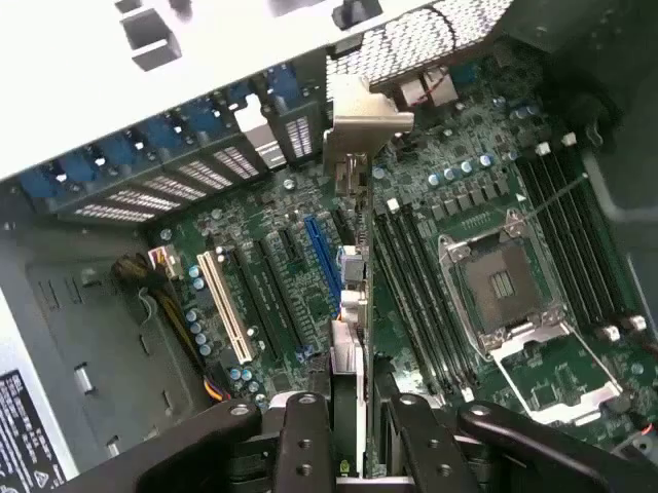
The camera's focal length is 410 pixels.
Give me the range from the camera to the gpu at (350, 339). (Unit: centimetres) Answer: Around 14.9 centimetres.
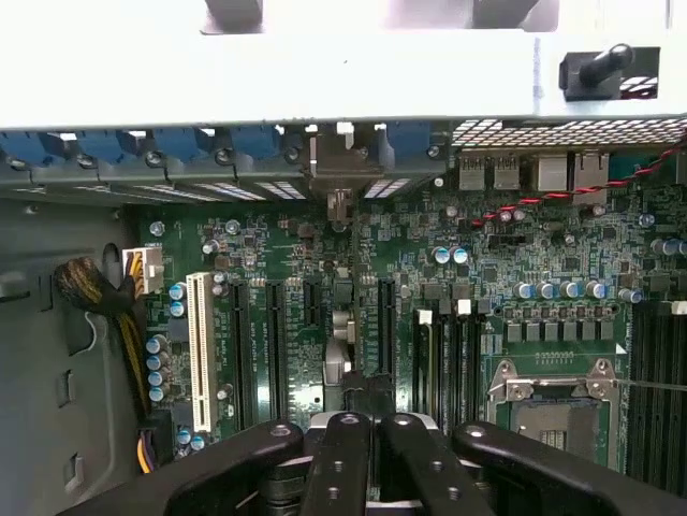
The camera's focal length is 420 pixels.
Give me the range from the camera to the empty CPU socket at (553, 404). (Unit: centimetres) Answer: Around 23.8 centimetres.
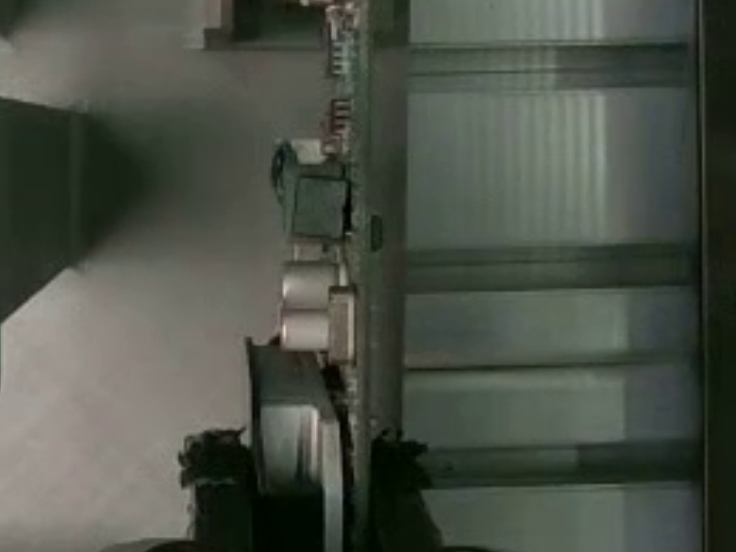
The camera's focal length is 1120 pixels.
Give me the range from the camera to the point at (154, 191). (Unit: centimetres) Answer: Around 21.0 centimetres.
